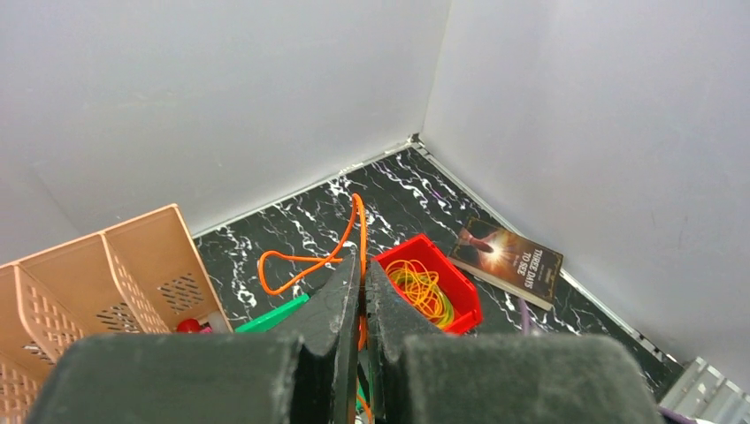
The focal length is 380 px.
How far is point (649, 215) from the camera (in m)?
0.618
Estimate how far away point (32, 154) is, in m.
0.528
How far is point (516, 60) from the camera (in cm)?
70.7
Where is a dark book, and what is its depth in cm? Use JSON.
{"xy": [501, 256], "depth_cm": 77.1}
